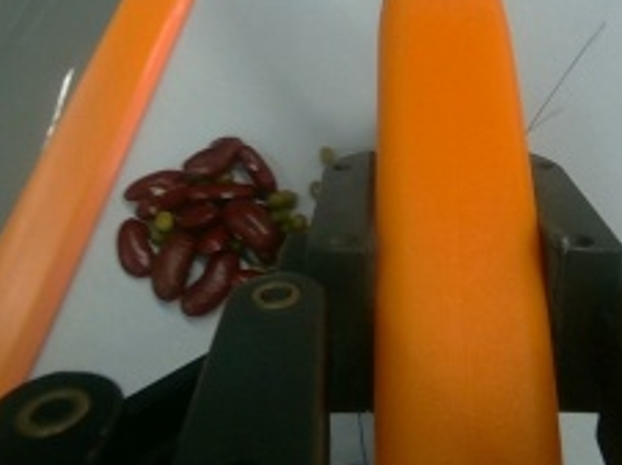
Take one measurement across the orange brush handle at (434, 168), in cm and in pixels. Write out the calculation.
Real size ≈ 2.2 cm
Edges: (379, 172), (527, 163)
Size in pixels = √((527 − 379)² + (172 − 163)²) = 148 px
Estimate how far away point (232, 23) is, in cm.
17.8
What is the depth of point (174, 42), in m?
0.173
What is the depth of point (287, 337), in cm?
6.4
